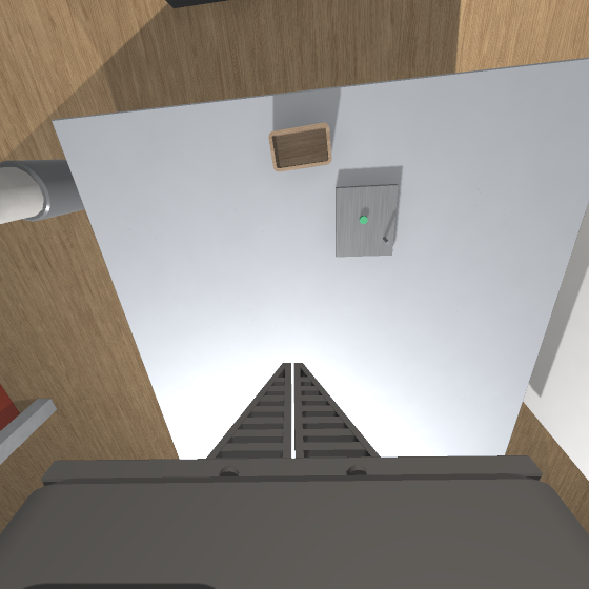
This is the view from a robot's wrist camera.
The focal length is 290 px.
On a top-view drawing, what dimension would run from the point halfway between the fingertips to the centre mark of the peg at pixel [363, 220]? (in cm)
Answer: 8
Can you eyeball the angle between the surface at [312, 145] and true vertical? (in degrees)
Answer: 90
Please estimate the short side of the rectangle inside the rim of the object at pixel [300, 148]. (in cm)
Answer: 4
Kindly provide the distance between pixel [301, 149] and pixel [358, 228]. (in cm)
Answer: 14
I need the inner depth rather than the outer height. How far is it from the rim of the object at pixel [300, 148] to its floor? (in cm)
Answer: 4
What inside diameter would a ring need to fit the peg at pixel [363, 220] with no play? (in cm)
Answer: 1
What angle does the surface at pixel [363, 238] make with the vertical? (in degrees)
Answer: 90
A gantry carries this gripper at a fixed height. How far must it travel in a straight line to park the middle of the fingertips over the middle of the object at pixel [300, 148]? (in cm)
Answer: 10
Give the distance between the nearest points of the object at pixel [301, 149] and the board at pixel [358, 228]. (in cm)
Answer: 3
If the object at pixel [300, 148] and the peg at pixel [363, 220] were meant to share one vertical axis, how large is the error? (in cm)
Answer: 13
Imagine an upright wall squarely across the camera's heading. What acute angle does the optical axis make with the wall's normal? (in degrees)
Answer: 64
